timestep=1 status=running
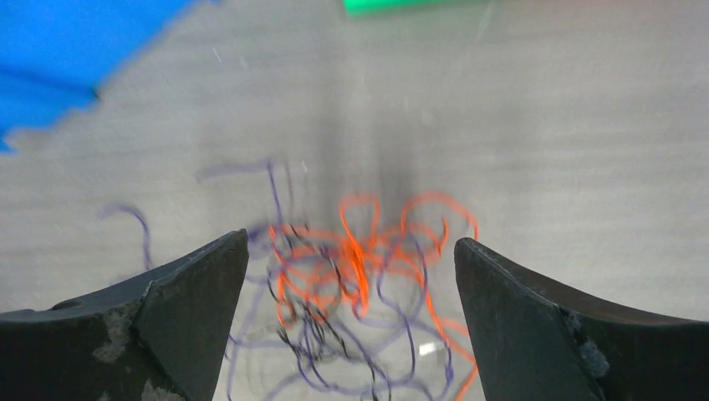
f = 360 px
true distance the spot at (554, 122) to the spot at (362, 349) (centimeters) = 21.5
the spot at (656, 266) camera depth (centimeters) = 24.5
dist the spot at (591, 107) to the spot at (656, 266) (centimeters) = 11.8
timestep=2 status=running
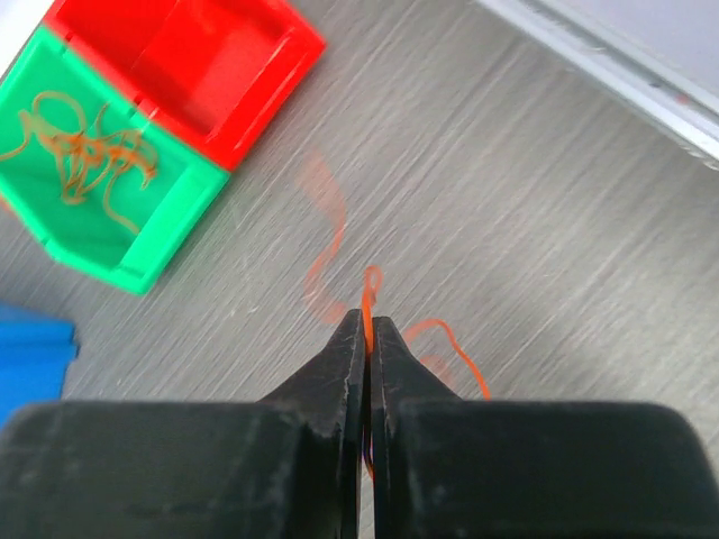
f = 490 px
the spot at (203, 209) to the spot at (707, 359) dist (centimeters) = 35.4
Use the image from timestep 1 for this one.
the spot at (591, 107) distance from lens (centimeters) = 24.3
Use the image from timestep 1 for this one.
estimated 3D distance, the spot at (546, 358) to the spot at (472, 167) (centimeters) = 19.1
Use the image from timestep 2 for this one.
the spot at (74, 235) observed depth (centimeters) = 37.7
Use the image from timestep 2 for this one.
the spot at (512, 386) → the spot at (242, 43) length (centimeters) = 34.5
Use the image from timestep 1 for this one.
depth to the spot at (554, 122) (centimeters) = 24.7
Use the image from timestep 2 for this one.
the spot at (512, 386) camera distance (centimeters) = 31.4
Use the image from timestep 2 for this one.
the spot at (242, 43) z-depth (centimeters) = 40.9
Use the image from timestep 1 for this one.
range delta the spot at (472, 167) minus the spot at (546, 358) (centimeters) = 17.8
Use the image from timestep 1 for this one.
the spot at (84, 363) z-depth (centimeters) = 6.1
